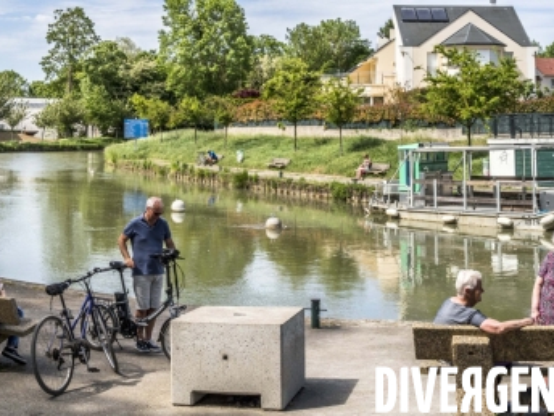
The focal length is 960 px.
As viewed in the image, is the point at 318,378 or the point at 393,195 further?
the point at 393,195

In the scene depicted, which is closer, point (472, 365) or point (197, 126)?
point (472, 365)

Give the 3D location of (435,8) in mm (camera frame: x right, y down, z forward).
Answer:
(12091, -15164, 72869)

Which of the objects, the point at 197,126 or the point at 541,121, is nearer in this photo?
the point at 541,121

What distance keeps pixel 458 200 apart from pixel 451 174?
2.39 meters

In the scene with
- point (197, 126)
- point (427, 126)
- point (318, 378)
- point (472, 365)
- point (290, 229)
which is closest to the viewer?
point (472, 365)

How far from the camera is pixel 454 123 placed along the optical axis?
48182 mm

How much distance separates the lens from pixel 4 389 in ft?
29.8

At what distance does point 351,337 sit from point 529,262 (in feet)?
42.5

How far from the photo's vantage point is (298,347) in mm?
8709

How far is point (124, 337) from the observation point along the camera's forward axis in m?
10.8

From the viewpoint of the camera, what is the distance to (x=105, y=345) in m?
9.71

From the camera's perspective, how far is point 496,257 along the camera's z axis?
954 inches

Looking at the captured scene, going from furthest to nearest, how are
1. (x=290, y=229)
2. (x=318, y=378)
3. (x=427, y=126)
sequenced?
(x=427, y=126) > (x=290, y=229) > (x=318, y=378)

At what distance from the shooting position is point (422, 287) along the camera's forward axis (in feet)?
63.7

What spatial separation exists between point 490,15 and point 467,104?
108 feet

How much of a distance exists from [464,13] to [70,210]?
41160mm

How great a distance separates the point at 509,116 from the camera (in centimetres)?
4300

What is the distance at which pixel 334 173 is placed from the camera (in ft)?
159

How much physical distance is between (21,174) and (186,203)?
2164cm

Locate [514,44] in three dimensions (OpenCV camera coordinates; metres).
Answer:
(17.21, -11.85, 69.06)

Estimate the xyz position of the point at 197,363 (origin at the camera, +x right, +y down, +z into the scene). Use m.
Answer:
(-0.69, 1.35, 8.39)

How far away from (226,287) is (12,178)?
40227 mm
